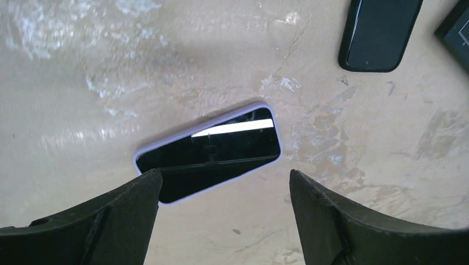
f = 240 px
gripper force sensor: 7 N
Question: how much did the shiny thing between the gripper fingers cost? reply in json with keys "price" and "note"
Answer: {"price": null, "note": "can't tell the price from a photo"}

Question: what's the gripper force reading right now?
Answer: 7 N

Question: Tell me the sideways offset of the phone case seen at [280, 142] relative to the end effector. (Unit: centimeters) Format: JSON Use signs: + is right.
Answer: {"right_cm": 6}

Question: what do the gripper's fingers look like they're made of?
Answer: black plastic or rubber, it seems

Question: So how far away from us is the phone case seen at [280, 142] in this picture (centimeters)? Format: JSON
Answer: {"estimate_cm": 28}

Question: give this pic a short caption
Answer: gripper above dark objects on a worn surface

